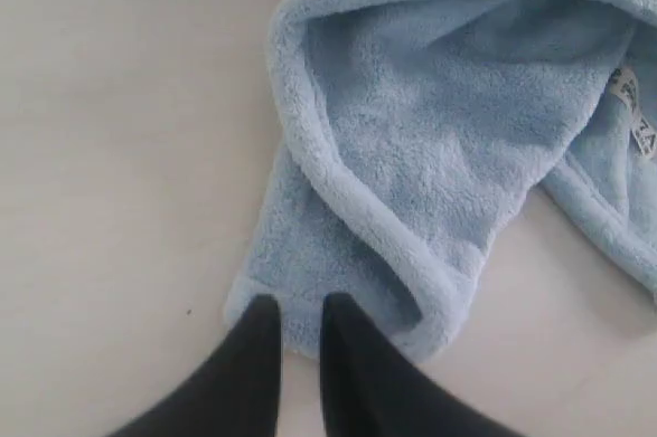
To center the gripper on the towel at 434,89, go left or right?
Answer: Right, I think.
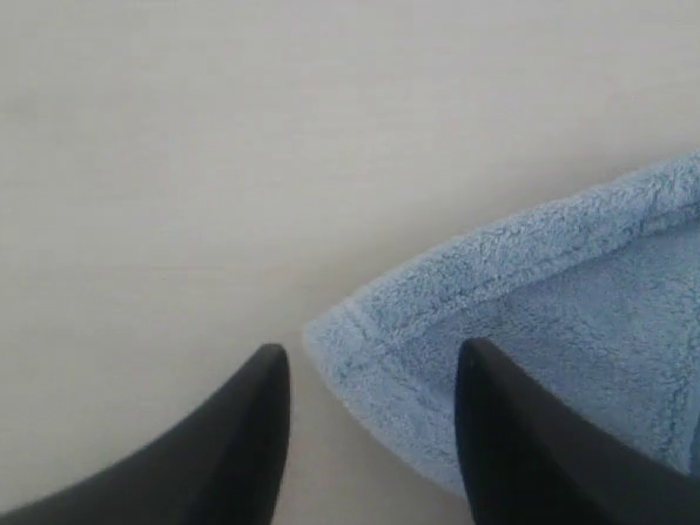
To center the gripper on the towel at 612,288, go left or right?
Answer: Right, I think.
